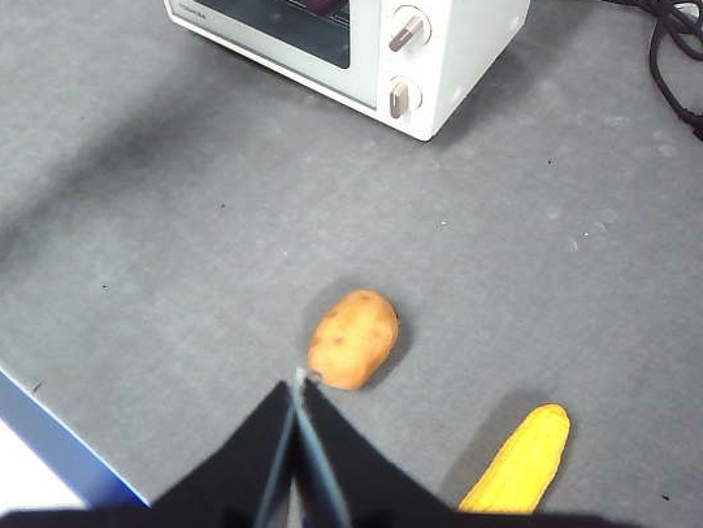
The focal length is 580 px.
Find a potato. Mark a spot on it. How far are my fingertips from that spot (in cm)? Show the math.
Where the fingertips would meet: pixel (296, 394), depth ~ 13.4 cm
Potato: pixel (355, 336), depth ~ 47.1 cm
Forward = object depth - fingertip depth = 47.1 - 13.4 = 33.7 cm
Right of the fingertips ~ 4.7 cm
Down from the fingertips ~ 1.8 cm
Distance = sqrt(forward**2 + right**2 + down**2) = sqrt(33.7**2 + 4.7**2 + 1.8**2) = 34.1 cm
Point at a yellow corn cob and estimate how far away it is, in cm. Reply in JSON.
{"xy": [513, 484], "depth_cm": 42.1}
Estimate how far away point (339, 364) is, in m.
0.468
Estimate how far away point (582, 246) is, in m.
0.555
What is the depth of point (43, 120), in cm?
68.3
